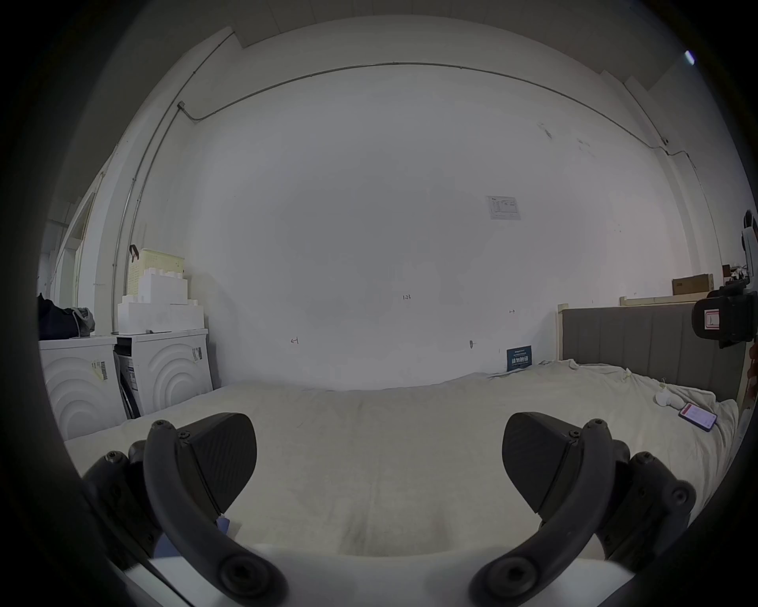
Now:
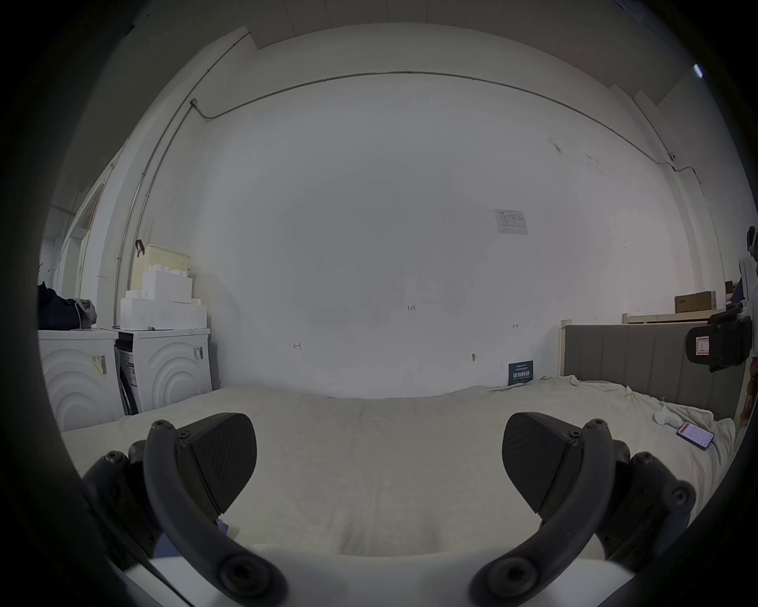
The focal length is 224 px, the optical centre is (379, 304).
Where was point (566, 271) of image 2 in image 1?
[561, 256]
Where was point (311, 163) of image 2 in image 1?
[300, 158]
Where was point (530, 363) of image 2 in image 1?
[528, 348]
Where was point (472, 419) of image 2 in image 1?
[471, 406]
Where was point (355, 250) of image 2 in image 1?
[348, 242]
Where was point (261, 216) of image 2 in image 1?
[252, 214]
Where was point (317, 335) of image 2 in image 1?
[314, 329]
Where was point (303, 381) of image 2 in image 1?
[302, 376]
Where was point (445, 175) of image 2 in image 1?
[435, 164]
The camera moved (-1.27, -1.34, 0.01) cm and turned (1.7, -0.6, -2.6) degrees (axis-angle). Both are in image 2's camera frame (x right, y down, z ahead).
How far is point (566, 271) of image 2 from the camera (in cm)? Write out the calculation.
Same point in image 1: (561, 256)
Lens distortion: too large to triangulate
Depth ≈ 113.5 cm
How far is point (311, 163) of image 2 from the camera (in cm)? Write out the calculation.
Same point in image 1: (300, 158)
Lens distortion: too large to triangulate
Depth ≈ 130.8 cm
